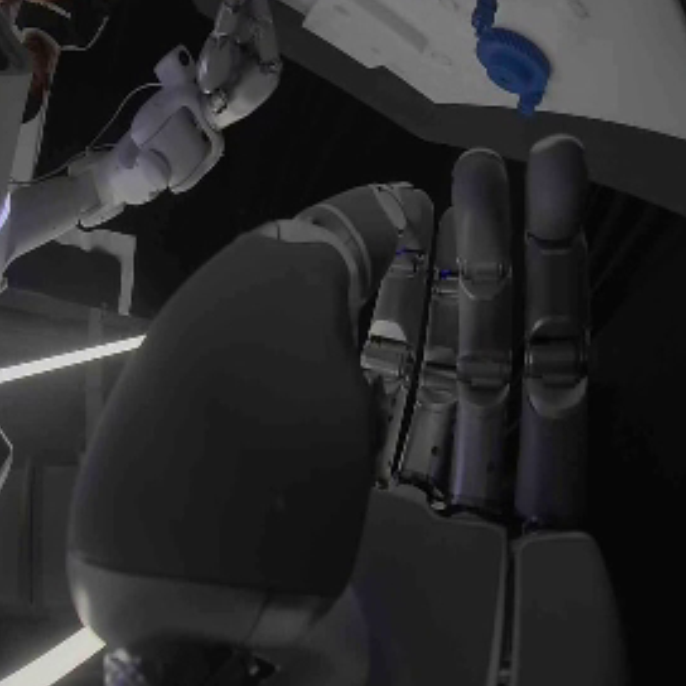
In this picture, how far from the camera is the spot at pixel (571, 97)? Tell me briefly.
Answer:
Measured from the camera, the spot at pixel (571, 97) is 19.8 cm away.
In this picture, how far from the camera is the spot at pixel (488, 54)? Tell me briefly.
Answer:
Measured from the camera, the spot at pixel (488, 54) is 19.6 cm away.
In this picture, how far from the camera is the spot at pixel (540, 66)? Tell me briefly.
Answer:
Measured from the camera, the spot at pixel (540, 66) is 17.9 cm away.
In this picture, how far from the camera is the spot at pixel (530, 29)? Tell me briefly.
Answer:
Measured from the camera, the spot at pixel (530, 29) is 16.2 cm away.
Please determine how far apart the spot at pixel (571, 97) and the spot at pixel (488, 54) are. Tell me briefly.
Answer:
From the spot at pixel (571, 97) to the spot at pixel (488, 54) it is 7.0 cm.
